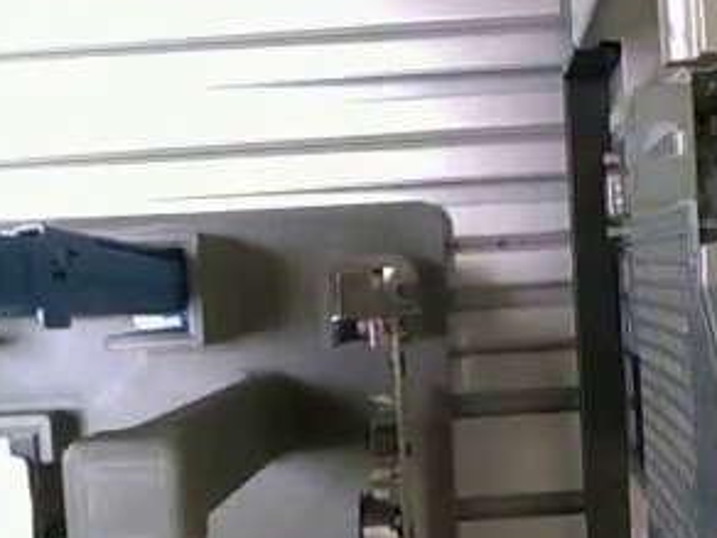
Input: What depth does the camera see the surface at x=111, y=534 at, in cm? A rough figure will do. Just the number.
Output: 23
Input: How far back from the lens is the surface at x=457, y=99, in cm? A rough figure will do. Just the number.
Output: 36
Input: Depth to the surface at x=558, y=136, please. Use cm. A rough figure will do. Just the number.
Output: 35
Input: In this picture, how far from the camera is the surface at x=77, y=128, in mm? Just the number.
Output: 381
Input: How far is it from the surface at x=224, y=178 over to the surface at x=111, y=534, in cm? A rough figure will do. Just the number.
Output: 17
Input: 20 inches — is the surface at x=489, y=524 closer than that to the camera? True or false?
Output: true
